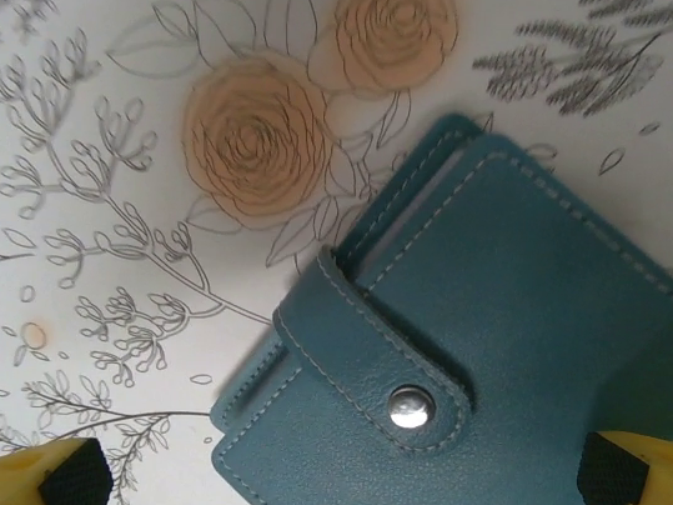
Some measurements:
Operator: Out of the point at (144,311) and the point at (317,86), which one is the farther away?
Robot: The more distant is the point at (144,311).
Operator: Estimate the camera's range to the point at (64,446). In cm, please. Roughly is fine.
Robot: Somewhere near 8 cm.
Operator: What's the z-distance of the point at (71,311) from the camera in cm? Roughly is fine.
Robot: The point at (71,311) sits about 15 cm away.
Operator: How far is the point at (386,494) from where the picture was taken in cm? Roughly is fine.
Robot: Approximately 11 cm.
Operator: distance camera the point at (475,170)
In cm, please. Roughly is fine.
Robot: Looks like 9 cm.
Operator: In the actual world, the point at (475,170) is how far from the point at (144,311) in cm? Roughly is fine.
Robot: Looks like 10 cm.
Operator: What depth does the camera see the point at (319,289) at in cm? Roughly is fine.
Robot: Approximately 11 cm.
